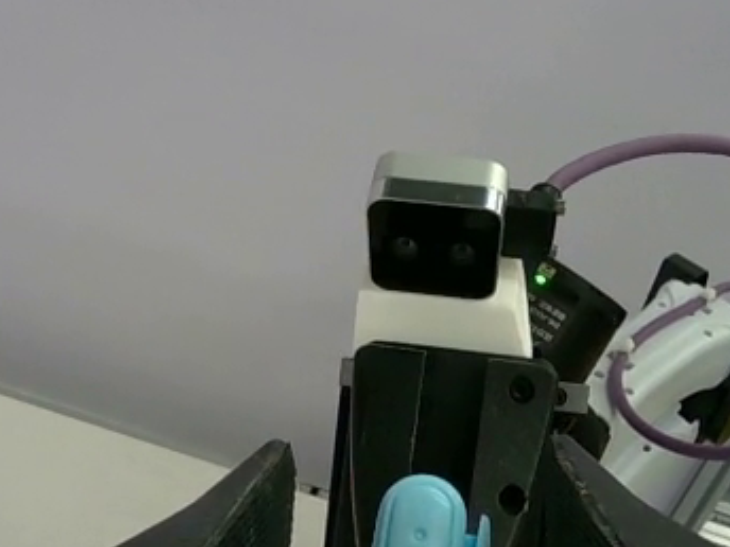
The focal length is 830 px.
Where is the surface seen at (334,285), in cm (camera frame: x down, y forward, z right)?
(1.2, 78.2, -2.7)

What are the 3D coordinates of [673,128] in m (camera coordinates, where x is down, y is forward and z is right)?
(-0.120, 0.685, 0.256)

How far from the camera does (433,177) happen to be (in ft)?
0.824

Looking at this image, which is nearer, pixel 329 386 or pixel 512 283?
pixel 512 283

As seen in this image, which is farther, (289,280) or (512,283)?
(289,280)

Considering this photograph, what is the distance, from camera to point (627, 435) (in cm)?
50.4

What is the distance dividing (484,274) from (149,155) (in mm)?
557

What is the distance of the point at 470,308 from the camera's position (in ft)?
0.873

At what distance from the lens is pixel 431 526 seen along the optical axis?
0.127 meters

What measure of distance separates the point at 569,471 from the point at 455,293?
0.477ft

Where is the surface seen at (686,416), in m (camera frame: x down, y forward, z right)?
(0.097, 0.545, 0.218)

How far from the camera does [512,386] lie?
243 mm

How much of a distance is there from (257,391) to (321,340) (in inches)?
3.54

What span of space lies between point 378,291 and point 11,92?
59.4 cm

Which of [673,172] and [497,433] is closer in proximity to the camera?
[497,433]

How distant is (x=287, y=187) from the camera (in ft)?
2.469

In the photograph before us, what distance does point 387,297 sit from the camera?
0.272 m

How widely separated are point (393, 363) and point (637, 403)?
26.8cm

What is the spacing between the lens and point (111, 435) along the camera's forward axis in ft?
2.562

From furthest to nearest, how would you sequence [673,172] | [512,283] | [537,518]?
1. [673,172]
2. [512,283]
3. [537,518]

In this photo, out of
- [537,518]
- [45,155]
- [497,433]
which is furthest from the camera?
[45,155]

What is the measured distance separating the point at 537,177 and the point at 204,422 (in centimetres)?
41.6

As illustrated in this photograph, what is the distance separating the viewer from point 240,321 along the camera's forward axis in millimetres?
809
